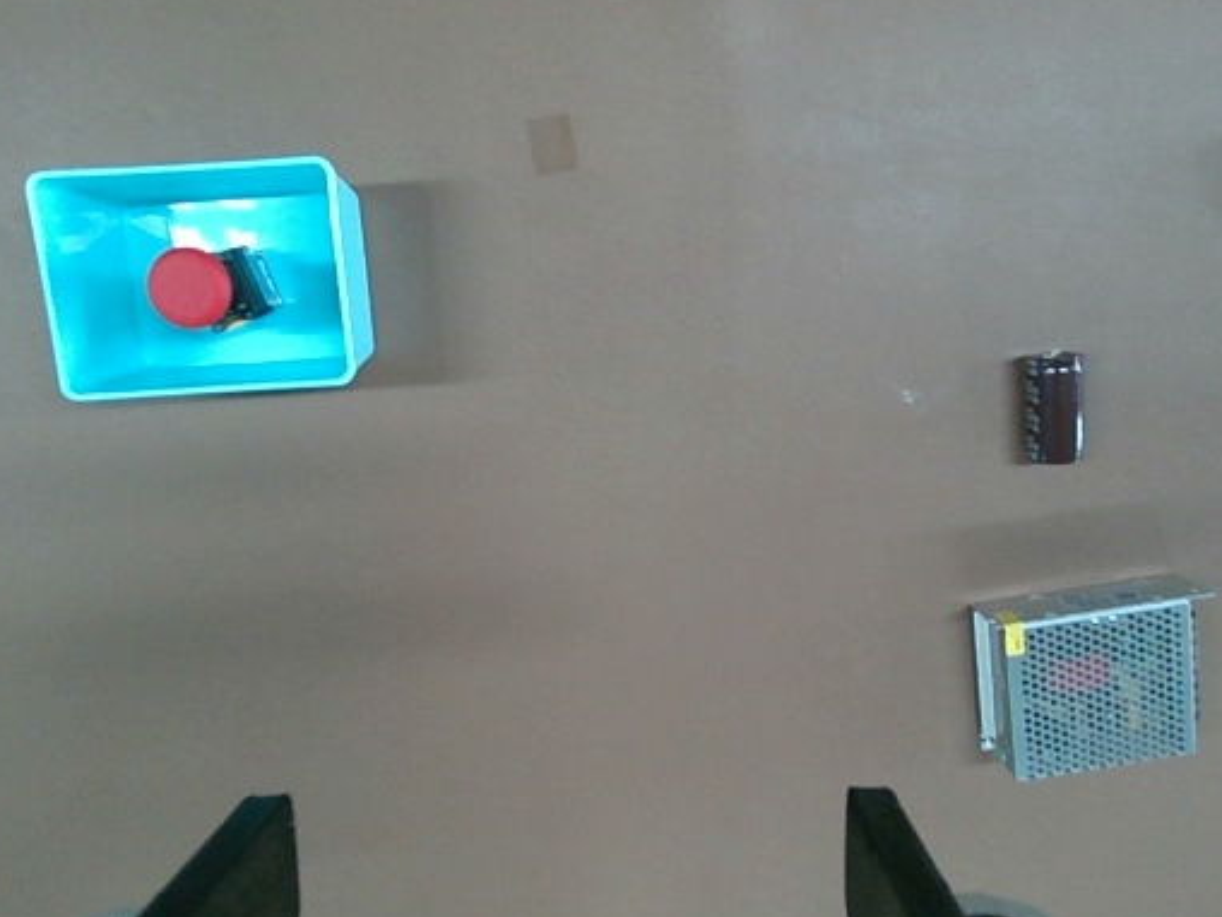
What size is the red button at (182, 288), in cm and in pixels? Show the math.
Real size: about 3.9 cm
Opposite edges: (147, 288), (232, 288)
Size in pixels = 232 - 147 = 85 px
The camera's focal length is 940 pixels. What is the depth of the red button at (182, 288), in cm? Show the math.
Depth = focal length * real size / size in pixels = 940 * 3.9 / 85 = 43.1 cm
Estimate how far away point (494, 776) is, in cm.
57.6
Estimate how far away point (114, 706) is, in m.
0.558
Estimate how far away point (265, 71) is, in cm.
48.9
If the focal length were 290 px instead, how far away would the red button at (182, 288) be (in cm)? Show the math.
Depth = focal length * real size / size in pixels = 290 * 3.9 / 85 = 13.3 cm
